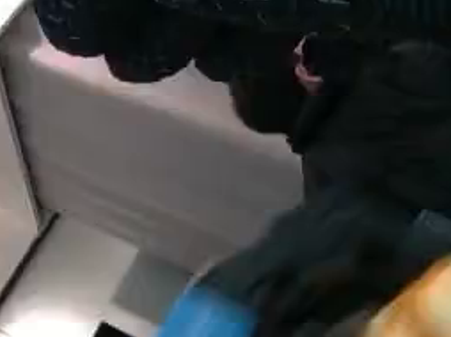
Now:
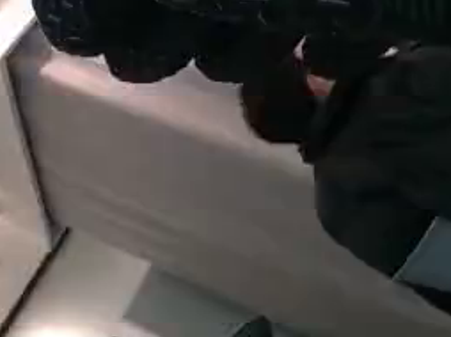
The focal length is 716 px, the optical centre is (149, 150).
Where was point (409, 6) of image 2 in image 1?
on the gripper
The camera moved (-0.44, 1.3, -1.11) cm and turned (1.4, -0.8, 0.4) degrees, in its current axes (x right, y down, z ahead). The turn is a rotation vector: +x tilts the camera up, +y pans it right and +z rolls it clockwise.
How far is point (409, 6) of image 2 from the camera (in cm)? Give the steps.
In image 1: it moves with the camera, so can't triangulate
Depth ≈ 6.2 cm
